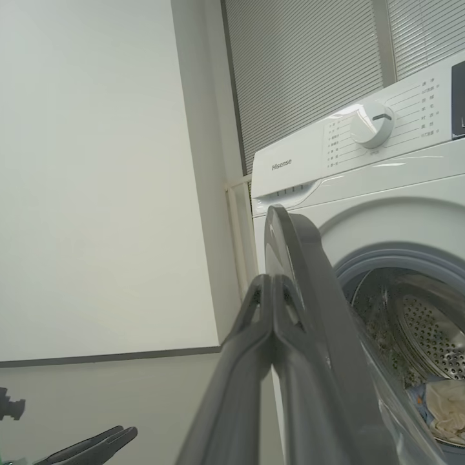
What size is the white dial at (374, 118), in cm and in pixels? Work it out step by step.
Physical size ≈ 5.5 cm
Endpoints: (361, 144), (382, 104)
Size in pixels = √((382 - 361)² + (144 - 104)²) = 45 px
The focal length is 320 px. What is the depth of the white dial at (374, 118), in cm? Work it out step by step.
Distance from the camera = focal length × physical size / size in pixels = 320 × 5.5 / 45 = 39.1 cm
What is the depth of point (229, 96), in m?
1.94
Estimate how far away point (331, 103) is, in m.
1.42
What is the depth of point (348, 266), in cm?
46.7
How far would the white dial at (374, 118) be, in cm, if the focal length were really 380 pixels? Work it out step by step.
Distance from the camera = focal length × physical size / size in pixels = 380 × 5.5 / 45 = 46.4 cm
